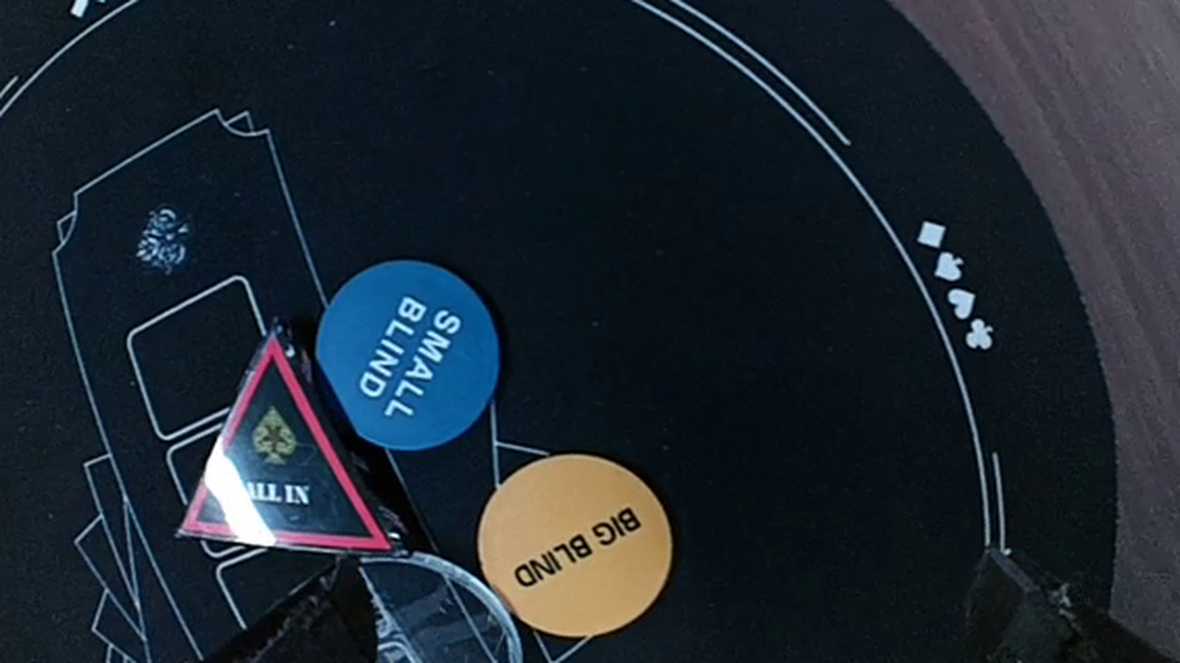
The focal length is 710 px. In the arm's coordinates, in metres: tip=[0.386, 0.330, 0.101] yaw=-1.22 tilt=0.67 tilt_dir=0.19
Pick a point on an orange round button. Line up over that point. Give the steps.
Orange round button: at (576, 530)
Where the gripper would land: (638, 528)
Offset right in the image ≈ -0.016 m
Offset up in the image ≈ 0.000 m
Image right, in the arm's axes = (cos(yaw), sin(yaw)) = (cos(-1.22), sin(-1.22)) = (0.344, -0.939)
Image up, in the arm's axes = (-sin(yaw), cos(yaw)) = (0.939, 0.344)
Move = offset right × image right + offset up × image up = -0.016 × (0.344, -0.939) + 0.000 × (0.939, 0.344) = (-0.006, 0.015) m
New position = tip + move = (0.386, 0.330) + (-0.006, 0.015) = (0.380, 0.345) m
Length of the move = √((-0.006)² + 0.015²) = 0.016 m
Lined up before moving (within 0.02 m)? 0.016 < 0.02, so yes
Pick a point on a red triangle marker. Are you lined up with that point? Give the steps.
Red triangle marker: at (278, 486)
Where the gripper would land: (638, 528)
Offset right in the image ≈ -0.092 m
Offset up in the image ≈ 0.007 m
Image right, in the arm's axes = (cos(yaw), sin(yaw)) = (cos(-1.22), sin(-1.22)) = (0.344, -0.939)
Image up, in the arm's axes = (-sin(yaw), cos(yaw)) = (0.939, 0.344)
Move = offset right × image right + offset up × image up = -0.092 × (0.344, -0.939) + 0.007 × (0.939, 0.344) = (-0.025, 0.089) m
New position = tip + move = (0.386, 0.330) + (-0.025, 0.089) = (0.361, 0.419) m
Length of the move = √((-0.025)² + 0.089²) = 0.092 m
Lined up (within 0.02 m)? 0.092 ≥ 0.02, so no
